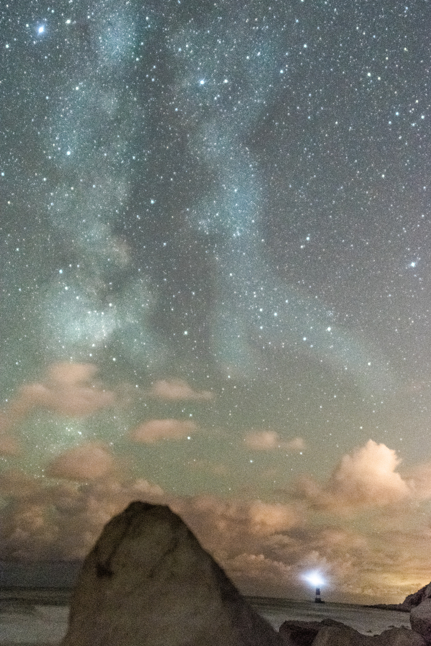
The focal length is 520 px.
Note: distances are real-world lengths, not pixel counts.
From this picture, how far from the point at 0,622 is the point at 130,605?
1456 centimetres

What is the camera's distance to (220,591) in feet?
17.9

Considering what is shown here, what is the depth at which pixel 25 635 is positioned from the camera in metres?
12.7

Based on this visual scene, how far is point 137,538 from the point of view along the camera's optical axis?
578 centimetres

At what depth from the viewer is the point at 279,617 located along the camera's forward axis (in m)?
22.8

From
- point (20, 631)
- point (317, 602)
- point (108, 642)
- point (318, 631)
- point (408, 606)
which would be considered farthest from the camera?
point (317, 602)

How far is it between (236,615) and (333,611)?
1360 inches

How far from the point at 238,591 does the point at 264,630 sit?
479mm

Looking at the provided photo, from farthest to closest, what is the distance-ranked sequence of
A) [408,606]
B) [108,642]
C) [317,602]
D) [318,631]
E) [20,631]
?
1. [317,602]
2. [408,606]
3. [20,631]
4. [318,631]
5. [108,642]

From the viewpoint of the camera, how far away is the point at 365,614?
3079 cm

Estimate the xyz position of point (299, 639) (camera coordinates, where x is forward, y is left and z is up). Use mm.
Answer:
(8873, -1449, -5496)

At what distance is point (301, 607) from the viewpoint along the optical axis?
138 feet

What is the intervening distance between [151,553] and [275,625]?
45.4ft

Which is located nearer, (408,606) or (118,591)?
(118,591)

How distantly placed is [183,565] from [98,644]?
1.12 meters

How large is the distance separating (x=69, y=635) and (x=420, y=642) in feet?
18.7

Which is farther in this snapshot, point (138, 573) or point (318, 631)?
point (318, 631)

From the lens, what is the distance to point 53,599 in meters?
45.0

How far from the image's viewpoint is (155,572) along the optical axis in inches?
218

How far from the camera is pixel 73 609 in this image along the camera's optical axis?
562cm

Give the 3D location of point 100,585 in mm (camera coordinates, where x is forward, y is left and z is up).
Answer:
(5572, 1246, -2867)

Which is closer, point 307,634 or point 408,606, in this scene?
point 307,634

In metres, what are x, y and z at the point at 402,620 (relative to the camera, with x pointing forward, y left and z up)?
(23.74, -8.61, -13.83)
